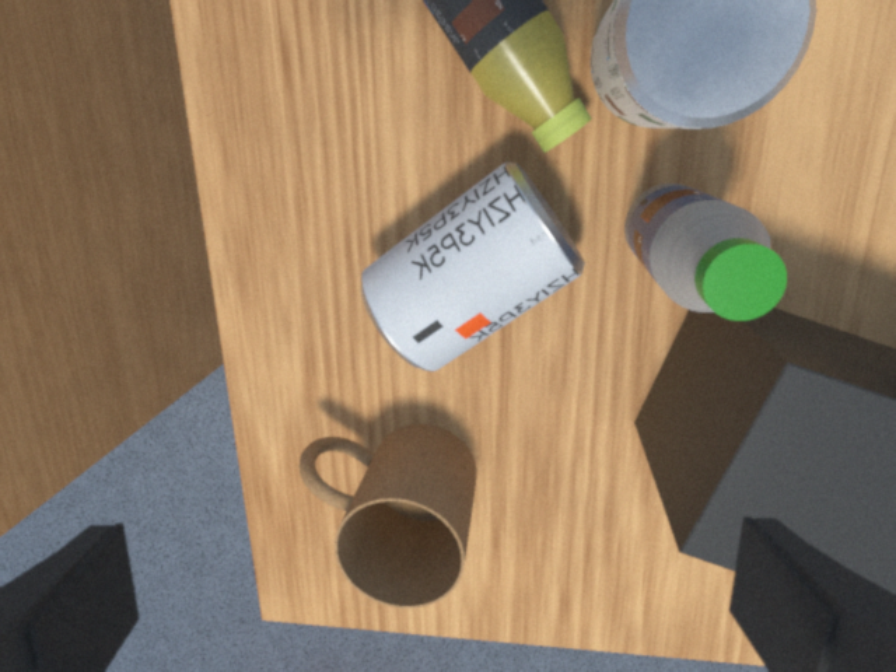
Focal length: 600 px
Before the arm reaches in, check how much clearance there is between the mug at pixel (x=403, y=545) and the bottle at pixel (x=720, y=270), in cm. 17
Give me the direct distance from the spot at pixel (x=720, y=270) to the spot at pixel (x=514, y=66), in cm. 15
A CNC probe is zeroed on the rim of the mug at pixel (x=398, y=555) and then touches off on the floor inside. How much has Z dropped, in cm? 8
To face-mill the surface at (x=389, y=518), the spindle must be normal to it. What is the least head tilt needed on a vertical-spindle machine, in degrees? 89
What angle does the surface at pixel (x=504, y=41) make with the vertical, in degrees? 85
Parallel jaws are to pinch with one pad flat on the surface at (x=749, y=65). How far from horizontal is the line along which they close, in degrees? 90
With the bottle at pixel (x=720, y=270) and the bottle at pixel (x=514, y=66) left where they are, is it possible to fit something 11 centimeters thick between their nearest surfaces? No.
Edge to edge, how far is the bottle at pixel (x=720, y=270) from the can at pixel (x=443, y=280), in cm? 3
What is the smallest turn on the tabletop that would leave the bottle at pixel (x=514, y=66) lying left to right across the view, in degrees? 54
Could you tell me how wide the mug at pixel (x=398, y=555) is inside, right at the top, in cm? 7
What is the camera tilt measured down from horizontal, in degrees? 69
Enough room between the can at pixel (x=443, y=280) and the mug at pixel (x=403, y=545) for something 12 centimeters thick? No.
